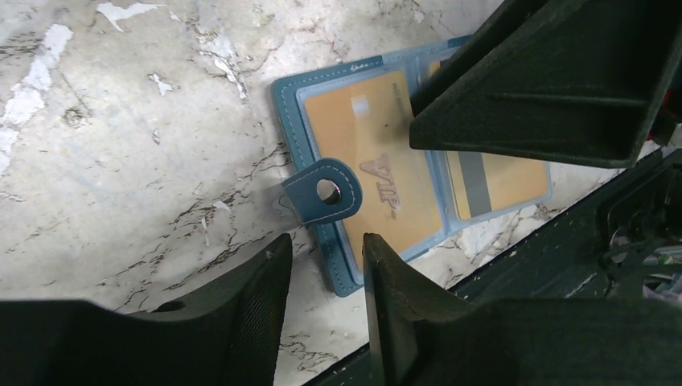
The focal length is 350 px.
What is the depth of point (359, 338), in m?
0.18
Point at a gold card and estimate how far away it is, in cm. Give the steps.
Pixel: (361, 117)
Edge pixels: (352, 85), (404, 250)
Size in pixels = √((404 − 352)² + (250 − 85)²) = 173 px
Physical size ≈ 8.6 cm
Distance = focal length × physical size / size in pixels = 350 × 8.6 / 173 = 17.4 cm
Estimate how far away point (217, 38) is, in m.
0.14
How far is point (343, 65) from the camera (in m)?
0.16
